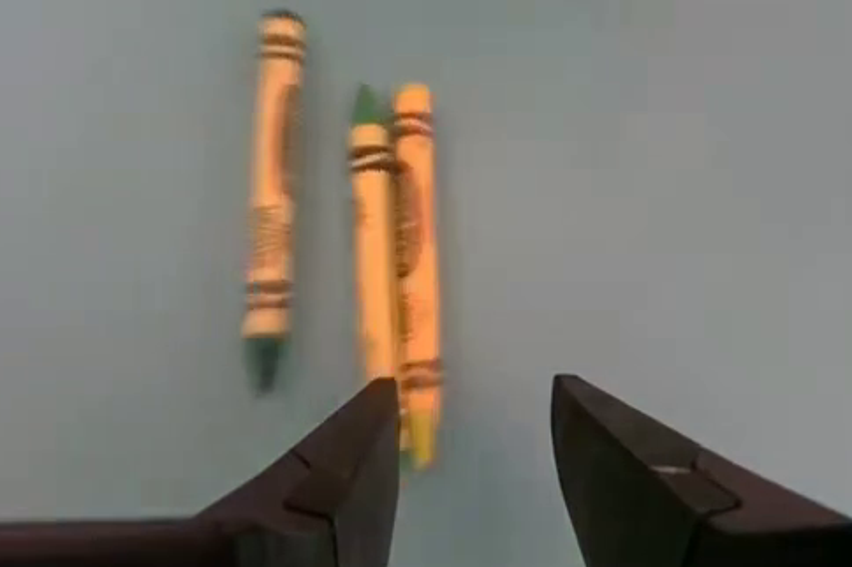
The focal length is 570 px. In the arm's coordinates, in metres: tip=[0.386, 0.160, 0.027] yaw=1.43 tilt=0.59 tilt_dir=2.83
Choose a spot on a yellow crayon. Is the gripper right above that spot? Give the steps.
Yellow crayon: at (419, 370)
Going straight down, the gripper lands at: (450, 417)
Error right in the image ≈ -0.008 m
Error up in the image ≈ 0.010 m
Image right, in the arm's axes = (cos(yaw), sin(yaw)) = (cos(1.43), sin(1.43)) = (0.140, 0.990)
Image up, in the arm's axes = (-sin(yaw), cos(yaw)) = (-0.990, 0.140)
Move = error right × image right + error up × image up = -0.008 × (0.140, 0.990) + 0.010 × (-0.990, 0.140) = (-0.011, -0.007) m
Target = tip + move = (0.386, 0.160) + (-0.011, -0.007) = (0.375, 0.153) m
Length of the move = √((-0.011)² + (-0.007)²) = 0.013 m
Lined up (within 0.02 m)? 0.013 < 0.02, so yes
